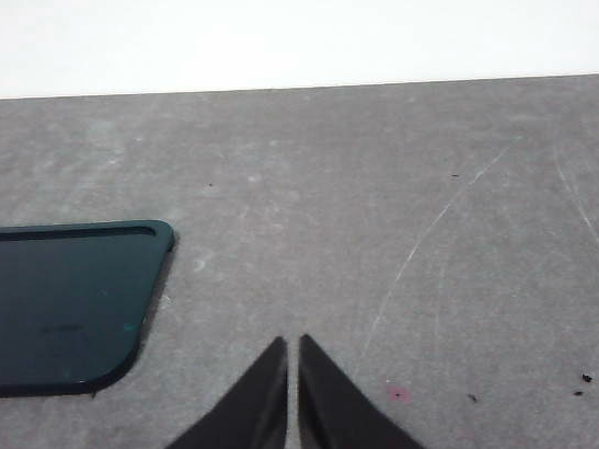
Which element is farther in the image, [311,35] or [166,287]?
[311,35]

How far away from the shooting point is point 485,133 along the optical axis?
1.782ft

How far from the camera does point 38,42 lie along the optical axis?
0.66 metres

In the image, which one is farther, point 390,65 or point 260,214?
point 390,65

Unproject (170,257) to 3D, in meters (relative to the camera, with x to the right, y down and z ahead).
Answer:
(-0.096, 0.025, 0.364)

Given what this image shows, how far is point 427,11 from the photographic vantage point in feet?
2.12

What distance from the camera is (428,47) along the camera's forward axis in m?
0.67

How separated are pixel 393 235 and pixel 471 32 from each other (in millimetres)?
411

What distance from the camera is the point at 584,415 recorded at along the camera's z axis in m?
0.24

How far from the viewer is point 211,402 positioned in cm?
25.3

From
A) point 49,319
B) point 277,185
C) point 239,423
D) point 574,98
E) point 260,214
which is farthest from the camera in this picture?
point 574,98

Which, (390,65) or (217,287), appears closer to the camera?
(217,287)

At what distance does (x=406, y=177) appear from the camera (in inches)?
18.09

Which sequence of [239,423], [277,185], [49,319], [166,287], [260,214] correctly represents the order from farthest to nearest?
1. [277,185]
2. [260,214]
3. [166,287]
4. [49,319]
5. [239,423]

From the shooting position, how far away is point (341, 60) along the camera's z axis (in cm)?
67.6

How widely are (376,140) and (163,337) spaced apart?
1.100 feet

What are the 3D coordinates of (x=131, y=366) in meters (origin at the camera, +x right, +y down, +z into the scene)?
(-0.094, 0.080, 0.275)

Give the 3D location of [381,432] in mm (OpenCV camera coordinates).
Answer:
(13, 33, 78)

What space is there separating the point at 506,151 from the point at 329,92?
0.878 ft

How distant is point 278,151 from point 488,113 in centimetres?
26.3

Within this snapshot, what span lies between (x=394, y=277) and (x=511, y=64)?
481mm

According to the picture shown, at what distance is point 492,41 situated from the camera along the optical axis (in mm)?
664

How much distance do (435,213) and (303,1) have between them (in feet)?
1.23
